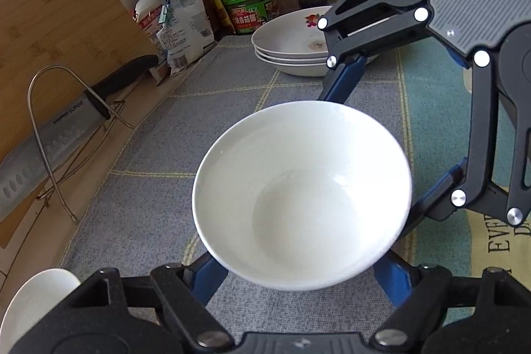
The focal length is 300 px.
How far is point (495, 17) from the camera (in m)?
0.099
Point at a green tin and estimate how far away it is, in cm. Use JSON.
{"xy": [251, 6], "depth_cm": 48.7}
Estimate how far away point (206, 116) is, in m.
0.343
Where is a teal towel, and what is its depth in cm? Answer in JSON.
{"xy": [436, 132], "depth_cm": 25.3}
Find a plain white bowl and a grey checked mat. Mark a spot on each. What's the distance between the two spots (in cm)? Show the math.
Plain white bowl: at (302, 197), depth ≈ 17.9 cm
Grey checked mat: at (151, 189), depth ≈ 27.3 cm
Difference across the image ≈ 14.9 cm
Depth difference = 27.3 - 17.9 = 9.4 cm
Total distance = √(difference across the image² + depth difference²) = √(14.9² + 9.4²) = 17.6 cm
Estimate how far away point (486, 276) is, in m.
0.088
